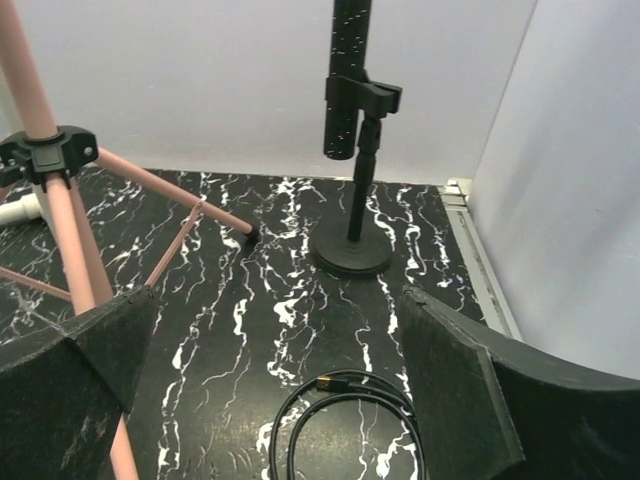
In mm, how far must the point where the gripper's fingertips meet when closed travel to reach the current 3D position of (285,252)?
436

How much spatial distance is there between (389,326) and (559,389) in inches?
17.69

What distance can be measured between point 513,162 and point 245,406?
0.476 m

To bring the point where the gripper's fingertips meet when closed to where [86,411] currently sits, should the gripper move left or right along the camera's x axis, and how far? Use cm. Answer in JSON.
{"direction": "left", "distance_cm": 3.8}

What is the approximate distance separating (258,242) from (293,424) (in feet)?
0.864

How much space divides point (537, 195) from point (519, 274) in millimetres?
103

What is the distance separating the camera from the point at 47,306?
1.573 ft

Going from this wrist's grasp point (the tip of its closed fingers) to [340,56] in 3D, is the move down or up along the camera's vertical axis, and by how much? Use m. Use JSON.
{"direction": "up", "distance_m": 0.211}

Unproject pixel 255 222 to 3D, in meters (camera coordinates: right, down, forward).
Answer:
(-0.095, -0.025, 0.628)

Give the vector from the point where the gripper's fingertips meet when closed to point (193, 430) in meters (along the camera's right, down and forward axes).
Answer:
(-0.100, 0.156, 0.241)

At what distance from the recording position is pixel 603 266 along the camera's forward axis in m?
0.421

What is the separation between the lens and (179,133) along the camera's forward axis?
0.704 meters

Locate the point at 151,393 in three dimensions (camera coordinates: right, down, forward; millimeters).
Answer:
(-165, 150, 412)

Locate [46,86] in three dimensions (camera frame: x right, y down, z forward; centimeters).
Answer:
(-42.9, -24.1, 65.2)

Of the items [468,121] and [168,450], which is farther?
[468,121]

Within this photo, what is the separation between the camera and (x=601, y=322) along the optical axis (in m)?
0.419

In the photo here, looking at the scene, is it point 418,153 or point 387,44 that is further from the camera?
point 418,153

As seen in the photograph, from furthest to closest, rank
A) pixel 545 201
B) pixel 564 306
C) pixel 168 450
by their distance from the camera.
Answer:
pixel 545 201 > pixel 564 306 > pixel 168 450

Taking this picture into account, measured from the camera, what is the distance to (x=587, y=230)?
449 mm

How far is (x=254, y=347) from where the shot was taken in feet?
1.521

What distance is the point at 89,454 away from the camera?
0.321 ft

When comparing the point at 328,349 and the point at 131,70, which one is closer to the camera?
the point at 328,349

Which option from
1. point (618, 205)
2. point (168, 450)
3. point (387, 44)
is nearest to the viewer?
point (168, 450)

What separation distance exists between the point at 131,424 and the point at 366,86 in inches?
15.81

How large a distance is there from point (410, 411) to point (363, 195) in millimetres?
251

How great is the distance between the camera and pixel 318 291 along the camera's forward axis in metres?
0.535

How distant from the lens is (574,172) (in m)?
0.478
